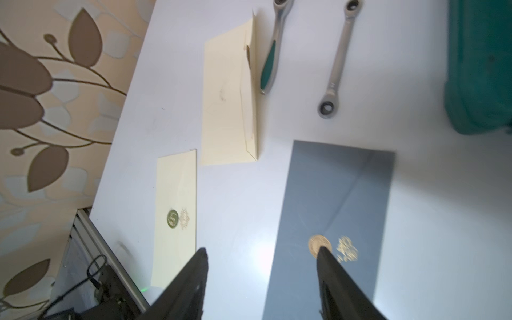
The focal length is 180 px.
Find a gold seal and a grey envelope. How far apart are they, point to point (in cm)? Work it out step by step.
Gold seal: at (315, 239), depth ~ 21.0 cm
Grey envelope: at (336, 194), depth ~ 20.5 cm
Gap in the image plane ~ 5.5 cm
Depth gap = 21.0 - 20.5 = 0.5 cm
Total distance = sqrt(gap in the image plane**2 + depth gap**2) = sqrt(5.5**2 + 0.5**2) = 5.5 cm
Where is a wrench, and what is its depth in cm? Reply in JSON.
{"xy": [328, 107], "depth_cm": 22.1}
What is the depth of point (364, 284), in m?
0.183
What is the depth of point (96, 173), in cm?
51.4
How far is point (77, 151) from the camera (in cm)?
46.7
